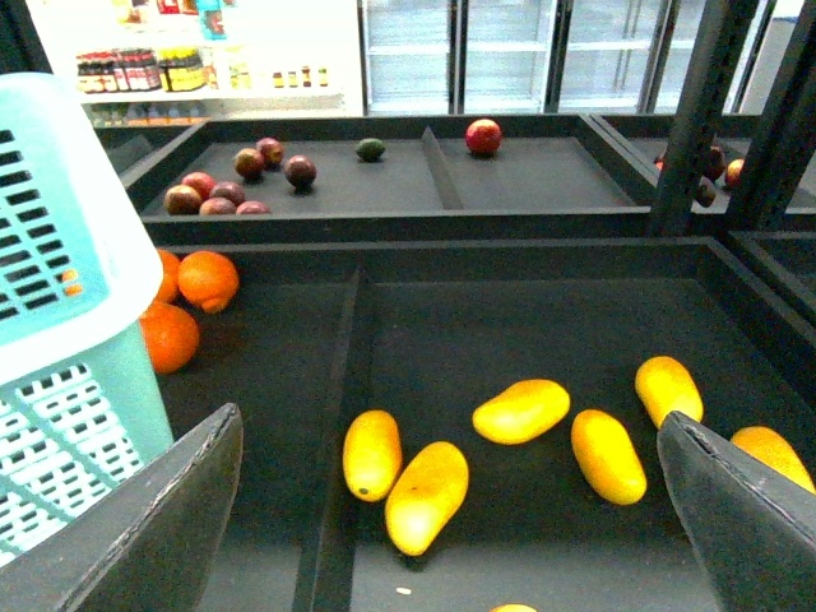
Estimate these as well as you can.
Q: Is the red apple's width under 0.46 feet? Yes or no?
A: Yes
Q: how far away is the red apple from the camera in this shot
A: It's roughly 4.7 feet from the lens.
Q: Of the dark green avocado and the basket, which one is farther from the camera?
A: The dark green avocado lies farther out.
